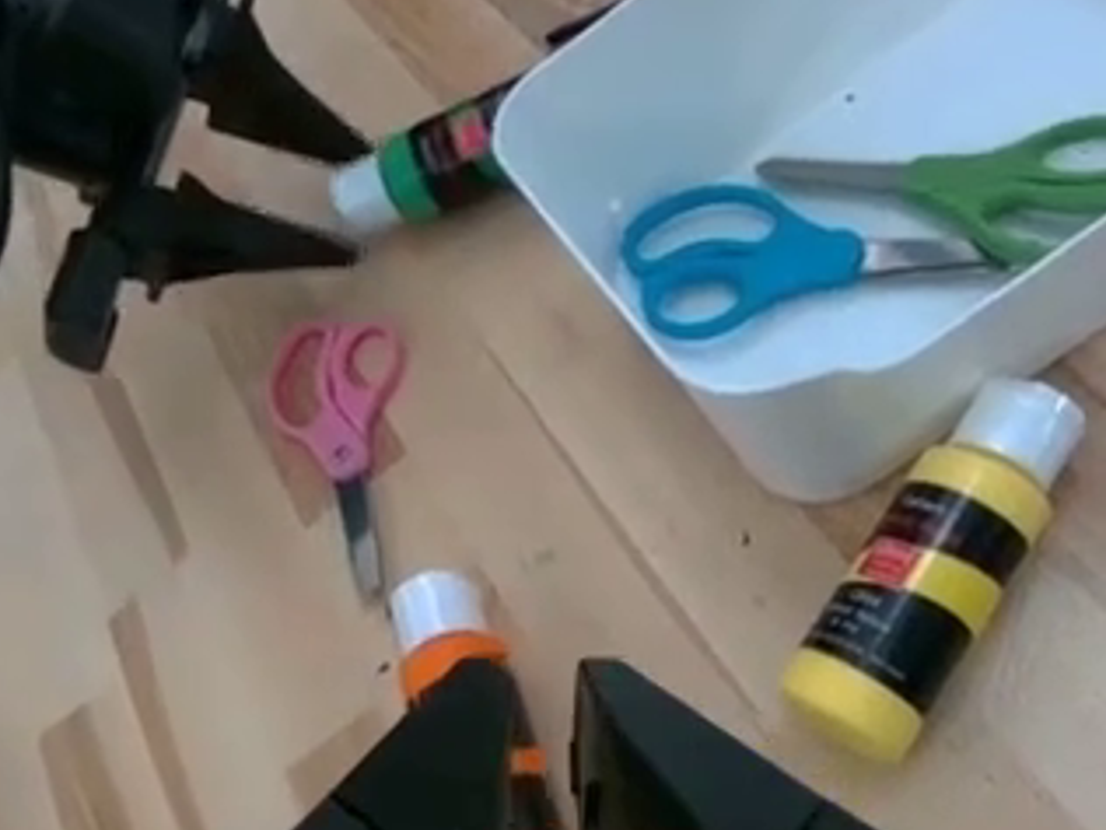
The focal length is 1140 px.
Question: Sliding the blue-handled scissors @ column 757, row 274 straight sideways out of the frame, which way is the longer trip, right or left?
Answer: Left

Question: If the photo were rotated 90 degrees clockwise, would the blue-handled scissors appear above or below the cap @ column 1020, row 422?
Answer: Above

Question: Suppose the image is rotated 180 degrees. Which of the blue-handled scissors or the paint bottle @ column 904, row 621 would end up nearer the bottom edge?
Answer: The blue-handled scissors

